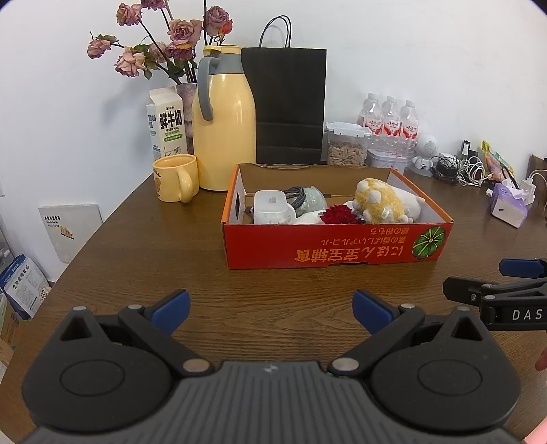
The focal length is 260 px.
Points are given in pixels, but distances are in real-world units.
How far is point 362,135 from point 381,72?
0.852 ft

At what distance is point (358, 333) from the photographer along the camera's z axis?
0.246m

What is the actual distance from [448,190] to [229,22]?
2.339ft

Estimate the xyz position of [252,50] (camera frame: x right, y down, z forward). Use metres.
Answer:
(-0.048, -0.438, 0.518)

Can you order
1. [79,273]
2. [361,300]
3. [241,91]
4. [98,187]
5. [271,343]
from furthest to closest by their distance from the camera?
[98,187], [241,91], [79,273], [271,343], [361,300]

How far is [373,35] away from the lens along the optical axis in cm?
54.8

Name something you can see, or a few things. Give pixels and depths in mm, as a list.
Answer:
- orange cardboard box (328, 245): 315 mm
- yellow-and-white plush toy (386, 199): 315 mm
- yellow thermos (224, 122): 467 mm
- red flower (337, 215): 364 mm
- milk carton (167, 122): 534 mm
- white container (272, 205): 313 mm

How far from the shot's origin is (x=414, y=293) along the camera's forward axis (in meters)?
0.291

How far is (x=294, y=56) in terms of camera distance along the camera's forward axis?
1.686ft

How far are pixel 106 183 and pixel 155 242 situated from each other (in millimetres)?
628

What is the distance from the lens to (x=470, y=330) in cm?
6.5

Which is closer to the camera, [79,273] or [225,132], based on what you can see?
[79,273]

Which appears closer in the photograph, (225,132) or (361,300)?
(361,300)

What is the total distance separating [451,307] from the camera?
0.864ft

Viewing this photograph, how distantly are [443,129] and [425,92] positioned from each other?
0.151m

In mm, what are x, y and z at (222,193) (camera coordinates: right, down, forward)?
(-105, -73, 534)

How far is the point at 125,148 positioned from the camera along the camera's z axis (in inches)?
28.87

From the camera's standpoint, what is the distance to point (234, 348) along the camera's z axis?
23.3cm
